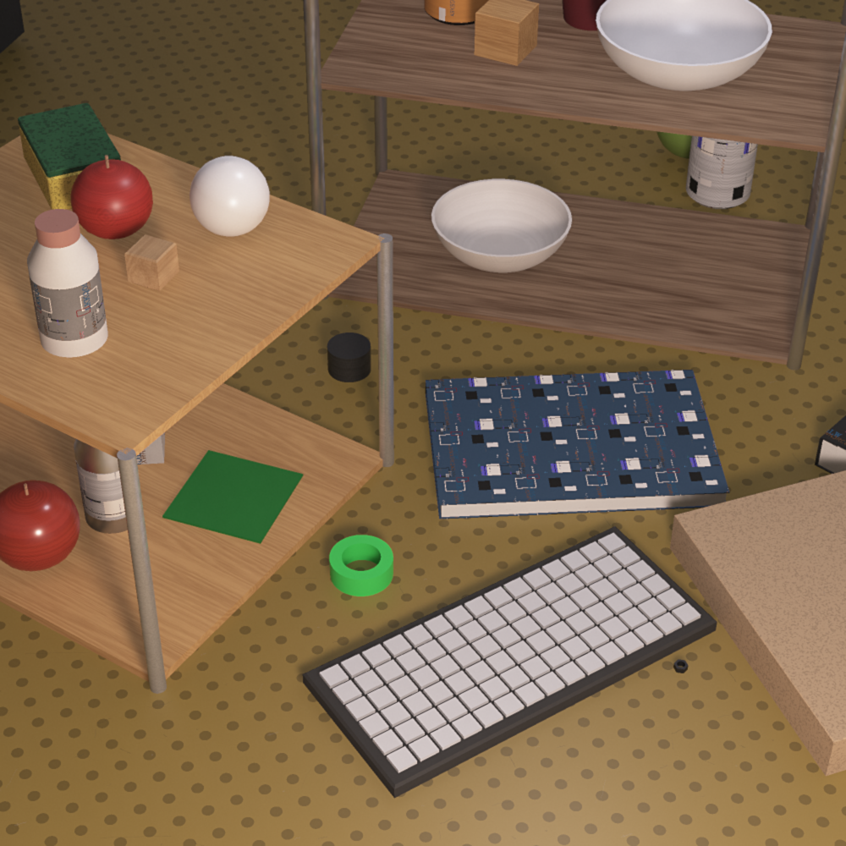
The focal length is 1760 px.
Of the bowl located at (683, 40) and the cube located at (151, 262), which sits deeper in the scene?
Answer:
The bowl.
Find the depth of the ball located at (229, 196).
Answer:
1.34 m.
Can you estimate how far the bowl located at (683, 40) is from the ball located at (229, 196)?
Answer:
0.51 m.
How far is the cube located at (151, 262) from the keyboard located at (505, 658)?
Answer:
0.40 m.
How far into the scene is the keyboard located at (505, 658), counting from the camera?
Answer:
1.34 m.
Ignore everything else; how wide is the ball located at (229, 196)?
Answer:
0.06 m.
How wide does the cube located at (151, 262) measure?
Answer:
0.04 m.
